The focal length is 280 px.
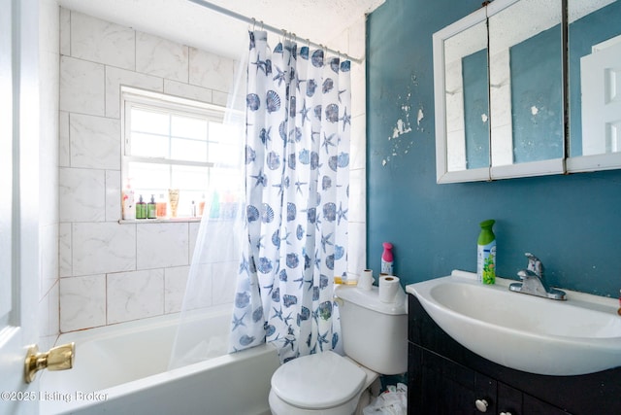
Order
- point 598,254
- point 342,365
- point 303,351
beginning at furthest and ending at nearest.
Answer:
point 303,351, point 342,365, point 598,254

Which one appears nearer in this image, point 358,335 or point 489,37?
point 489,37

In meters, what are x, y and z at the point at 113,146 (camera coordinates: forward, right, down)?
(1.94, -1.35, -0.42)

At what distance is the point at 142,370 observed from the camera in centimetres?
185

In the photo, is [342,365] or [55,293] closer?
[342,365]

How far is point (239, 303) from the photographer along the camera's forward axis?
147cm

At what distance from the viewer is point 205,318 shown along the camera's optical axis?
1.44m

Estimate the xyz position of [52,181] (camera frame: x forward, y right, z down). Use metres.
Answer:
(1.60, -1.46, -0.15)

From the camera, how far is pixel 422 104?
1.42 m

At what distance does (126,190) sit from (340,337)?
1.80m

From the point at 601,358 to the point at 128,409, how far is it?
5.18ft

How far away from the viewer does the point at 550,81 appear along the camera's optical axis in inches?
38.8

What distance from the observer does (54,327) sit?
166 cm

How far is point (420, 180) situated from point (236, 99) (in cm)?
103

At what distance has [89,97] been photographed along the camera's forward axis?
1852mm

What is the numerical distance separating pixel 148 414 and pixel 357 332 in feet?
3.25

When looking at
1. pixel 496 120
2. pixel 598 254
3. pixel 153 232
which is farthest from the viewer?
pixel 153 232

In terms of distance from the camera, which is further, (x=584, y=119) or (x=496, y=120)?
(x=496, y=120)

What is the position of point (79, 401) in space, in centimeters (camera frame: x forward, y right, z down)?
(112, -92, 77)

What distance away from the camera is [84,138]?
1.84 meters

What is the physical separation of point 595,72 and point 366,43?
120 centimetres

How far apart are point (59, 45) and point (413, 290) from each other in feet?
8.04

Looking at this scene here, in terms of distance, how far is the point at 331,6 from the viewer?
5.53ft
